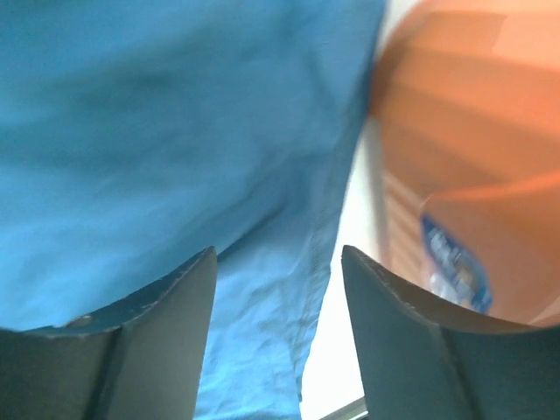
### Find the depth of the point at (421, 324). I need it in centimetres. Answer in JSON.
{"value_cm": 6.8}

### What's nearer the camera in this picture, the point at (342, 66) or the point at (95, 73)? Answer in JSON.
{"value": "point at (95, 73)"}

### Estimate the depth separation of the point at (205, 222) relative to the point at (349, 299). I need it in centimetres. Answer in JSON.
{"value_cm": 6.0}

### Looking at this photo, what's the depth of the point at (194, 52) in centimetres? Answer in JSON.
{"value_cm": 15.2}

### From this vantage point, how far off is the point at (422, 382) in centimetres? Answer in JSON.
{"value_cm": 6.7}

### What's the 3D distance the point at (349, 299) to the point at (194, 52) in centimetres? Answer in JSON.
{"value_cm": 12.6}

